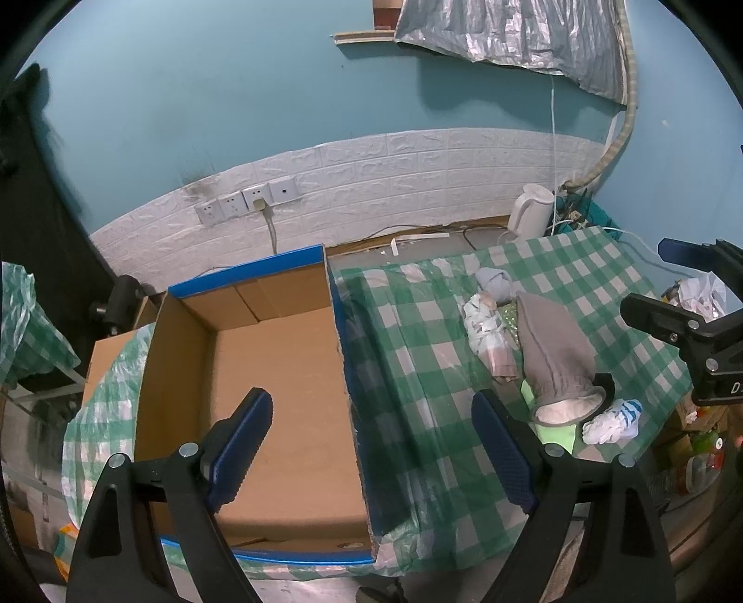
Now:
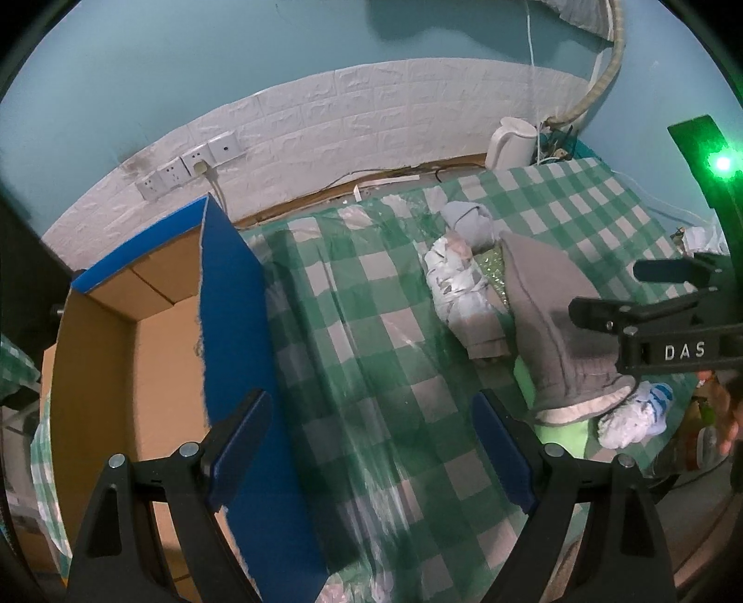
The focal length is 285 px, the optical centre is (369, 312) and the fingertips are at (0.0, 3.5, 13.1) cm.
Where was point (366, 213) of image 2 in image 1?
[421, 271]
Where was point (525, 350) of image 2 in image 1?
[530, 371]
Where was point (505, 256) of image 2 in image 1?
[519, 309]
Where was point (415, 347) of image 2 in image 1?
[455, 369]
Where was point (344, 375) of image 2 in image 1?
[407, 383]
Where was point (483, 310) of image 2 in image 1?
[502, 345]
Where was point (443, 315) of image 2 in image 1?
[474, 347]
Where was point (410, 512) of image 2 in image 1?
[449, 479]
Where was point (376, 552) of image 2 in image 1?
[422, 513]
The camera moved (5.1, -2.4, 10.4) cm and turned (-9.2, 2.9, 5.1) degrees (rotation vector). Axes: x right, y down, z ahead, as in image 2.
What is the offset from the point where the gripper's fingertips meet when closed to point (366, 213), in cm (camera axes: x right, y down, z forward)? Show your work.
In image 1: (421, 271)
Lens distortion: small
Corrected for the turn = (421, 271) rotated by (9.2, -2.9, -5.1) degrees = (402, 219)
Shift in x = 402 − 366 = 36 px
Pixels from centre = 402 − 369 = 33 px
Depth = (focal length × move right − pixels from centre × move ahead) ÷ shift = (285 × 5.1 − 33 × 10.4) ÷ 36 = (1453.5 − 343.2) ÷ 36 = 1110.3 ÷ 36 = 30.8 cm
Right of the camera ≈ -0.4 cm
Down from the camera ≈ -11.2 cm
From the fingertips = (right, down, depth) − fingertips = (-0.4, -11.2, 30.8) − (0.0, 3.5, 13.1) = (-0.4, -14.7, 17.7) cm
Between the fingers? no
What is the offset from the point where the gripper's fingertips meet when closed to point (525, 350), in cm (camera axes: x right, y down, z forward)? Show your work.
In image 1: (530, 371)
Lens distortion: too large to triangulate
Estimated depth ≈ 20.6 cm
Right of the camera ≈ 12.7 cm
Down from the camera ≈ 3.1 cm
From the fingertips = (right, down, depth) − fingertips = (12.7, 3.1, 20.6) − (0.0, 3.5, 13.1) = (12.7, -0.4, 7.5) cm
Between the fingers? no
